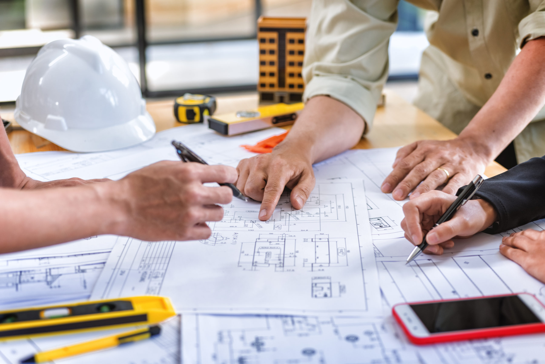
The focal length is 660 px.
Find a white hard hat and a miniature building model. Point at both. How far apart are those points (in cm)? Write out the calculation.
White hard hat: pixel (83, 97), depth ~ 111.1 cm
Miniature building model: pixel (281, 59), depth ~ 139.1 cm
Gap across the image ~ 35.8 cm
Depth gap = 139.1 - 111.1 = 28.0 cm
Total distance = sqrt(gap across the image**2 + depth gap**2) = sqrt(35.8**2 + 28.0**2) = 45.4 cm
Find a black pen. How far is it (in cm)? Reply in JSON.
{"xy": [451, 212], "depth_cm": 87.8}
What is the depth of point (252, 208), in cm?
98.2
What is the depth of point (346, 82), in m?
1.208
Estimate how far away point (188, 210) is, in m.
0.804
